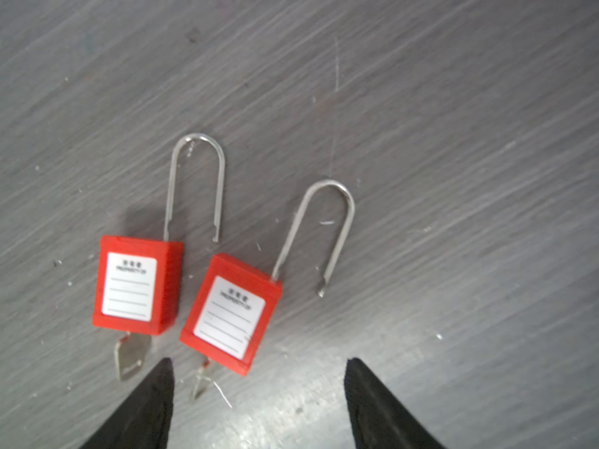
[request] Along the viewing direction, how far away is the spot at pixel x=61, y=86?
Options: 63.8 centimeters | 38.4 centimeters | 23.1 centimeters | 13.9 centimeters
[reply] 13.9 centimeters
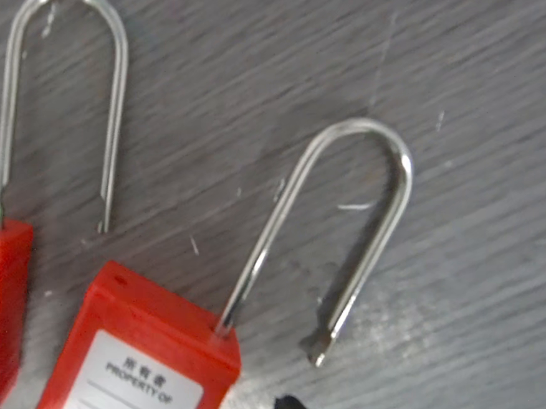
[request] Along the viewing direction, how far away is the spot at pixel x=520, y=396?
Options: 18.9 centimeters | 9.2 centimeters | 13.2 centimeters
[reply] 13.2 centimeters
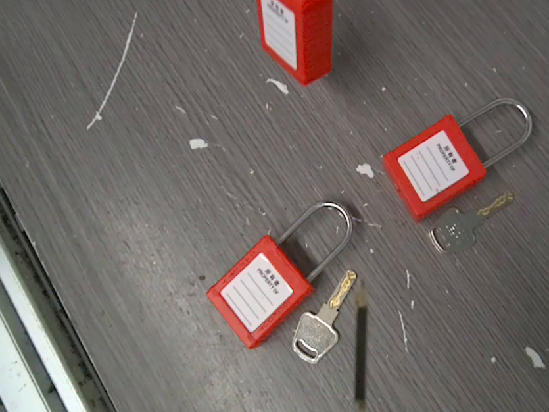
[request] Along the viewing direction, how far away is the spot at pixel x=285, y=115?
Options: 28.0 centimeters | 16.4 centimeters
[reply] 28.0 centimeters
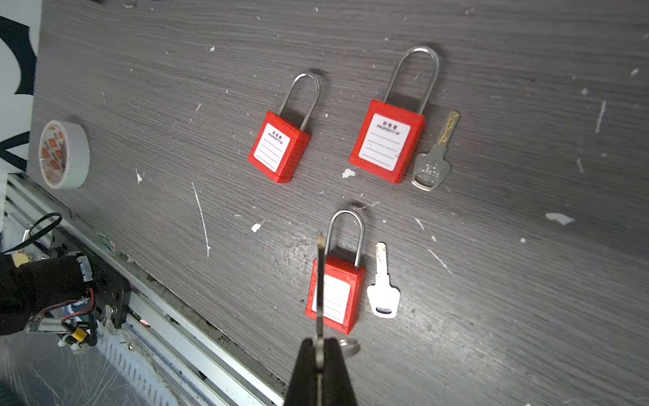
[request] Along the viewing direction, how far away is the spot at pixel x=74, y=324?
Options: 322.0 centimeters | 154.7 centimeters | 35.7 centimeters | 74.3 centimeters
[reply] 35.7 centimeters
